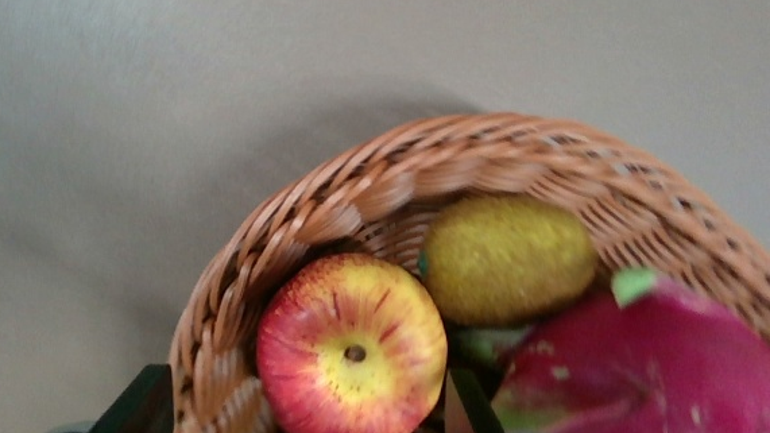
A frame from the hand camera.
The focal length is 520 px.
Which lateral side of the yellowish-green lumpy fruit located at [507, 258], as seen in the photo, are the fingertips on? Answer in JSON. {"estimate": "left"}
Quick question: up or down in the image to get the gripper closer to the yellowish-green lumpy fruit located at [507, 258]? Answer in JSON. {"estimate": "up"}
